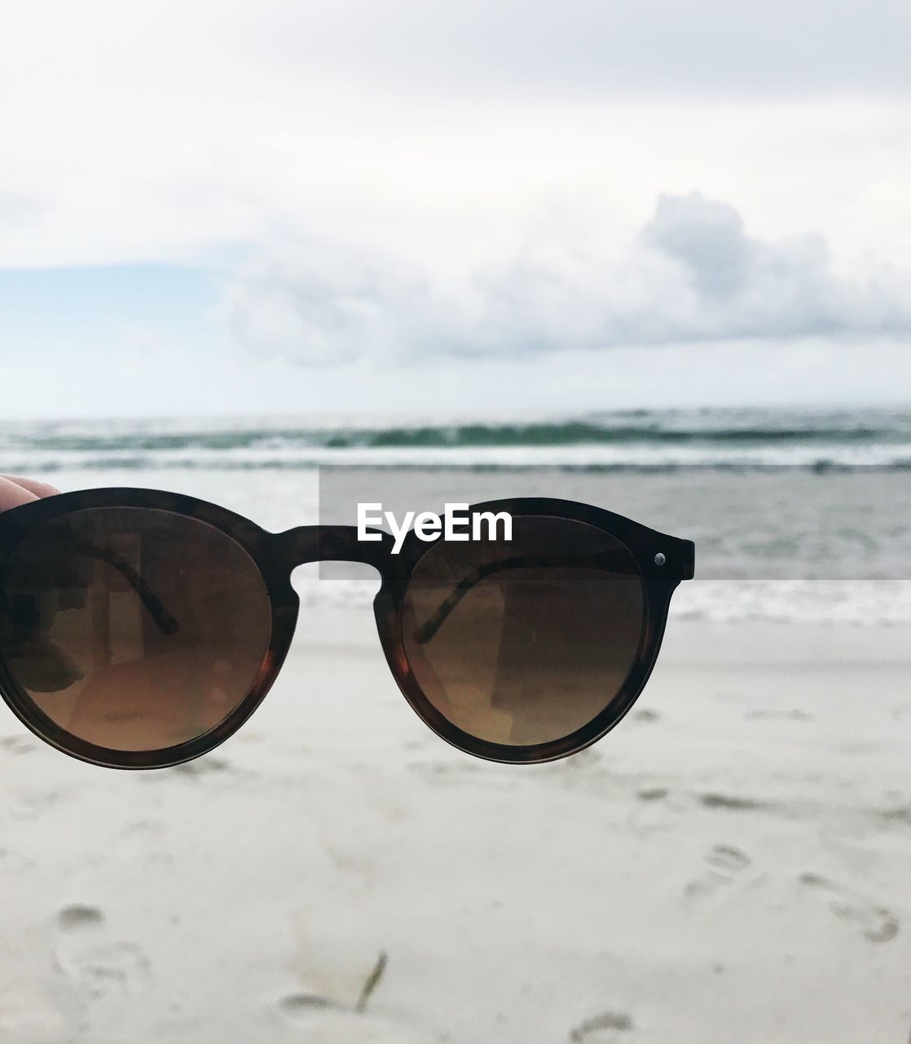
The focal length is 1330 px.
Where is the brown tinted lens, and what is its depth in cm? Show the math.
Position in the image: (524, 630)
Opposite edges: (413, 671), (640, 581)
Size in pixels = √((640 − 413)² + (671 − 581)²) = 244 px
Actual size ≈ 5.0 cm
Distance = focal length × actual size ÷ size in pixels = 1330 × 5.0 ÷ 244 = 27.3 cm
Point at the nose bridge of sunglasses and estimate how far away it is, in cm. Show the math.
Position in the image: (332, 546)
Opposite edges: (278, 544), (391, 547)
Size in pixels = √((391 − 278)² + (547 − 544)²) = 113 px
Actual size ≈ 2.2 cm
Distance = focal length × actual size ÷ size in pixels = 1330 × 2.2 ÷ 113 = 25.9 cm
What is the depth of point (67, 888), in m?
0.351
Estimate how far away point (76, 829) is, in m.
0.384
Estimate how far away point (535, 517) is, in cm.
26.5
